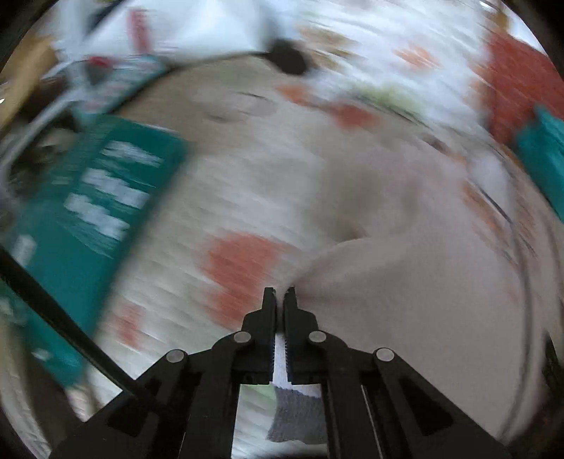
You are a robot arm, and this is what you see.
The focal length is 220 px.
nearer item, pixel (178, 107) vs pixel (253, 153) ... Pixel (253, 153)
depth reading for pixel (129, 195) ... 7.7 inches
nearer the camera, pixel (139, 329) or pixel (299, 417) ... Pixel (299, 417)
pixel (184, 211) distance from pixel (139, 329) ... 5.3 inches
